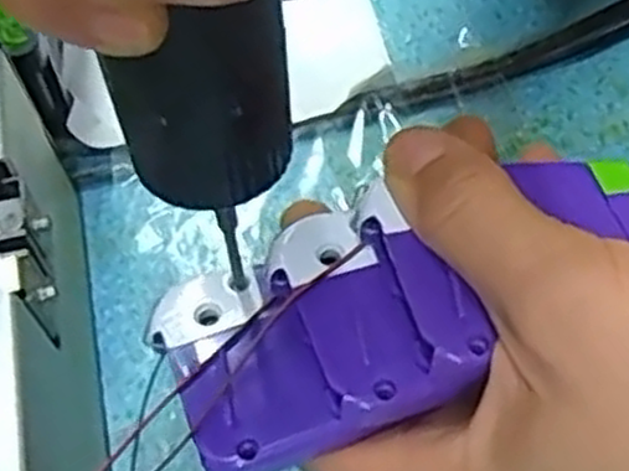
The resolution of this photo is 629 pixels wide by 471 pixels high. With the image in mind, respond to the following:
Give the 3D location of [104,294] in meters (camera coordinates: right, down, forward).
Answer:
(-0.066, 0.018, 0.296)

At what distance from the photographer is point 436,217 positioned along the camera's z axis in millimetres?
188

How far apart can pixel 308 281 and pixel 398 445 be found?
41mm

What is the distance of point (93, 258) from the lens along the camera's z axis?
304 mm

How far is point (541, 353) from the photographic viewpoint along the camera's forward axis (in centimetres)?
16.6

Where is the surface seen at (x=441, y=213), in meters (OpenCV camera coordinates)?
(0.026, -0.004, 0.187)

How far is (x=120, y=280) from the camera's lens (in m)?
0.30

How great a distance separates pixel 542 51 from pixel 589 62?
0.061 ft

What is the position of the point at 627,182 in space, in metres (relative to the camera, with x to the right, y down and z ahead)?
(0.073, -0.012, 0.214)

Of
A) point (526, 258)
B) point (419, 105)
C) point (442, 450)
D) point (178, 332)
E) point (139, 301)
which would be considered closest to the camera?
point (526, 258)

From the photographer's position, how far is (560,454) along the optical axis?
17.2cm

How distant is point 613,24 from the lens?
1.095 feet

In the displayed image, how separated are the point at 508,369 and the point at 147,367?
0.442 feet

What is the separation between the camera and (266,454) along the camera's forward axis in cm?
20.3

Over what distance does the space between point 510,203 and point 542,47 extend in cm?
16.9

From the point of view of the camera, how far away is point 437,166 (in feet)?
0.64

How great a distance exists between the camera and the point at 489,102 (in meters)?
0.33

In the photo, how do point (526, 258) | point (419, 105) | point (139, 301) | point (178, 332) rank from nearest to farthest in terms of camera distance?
point (526, 258) < point (178, 332) < point (139, 301) < point (419, 105)

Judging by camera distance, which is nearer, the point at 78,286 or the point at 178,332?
the point at 178,332

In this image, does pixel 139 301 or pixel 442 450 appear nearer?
pixel 442 450

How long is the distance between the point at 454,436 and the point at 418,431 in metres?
0.01
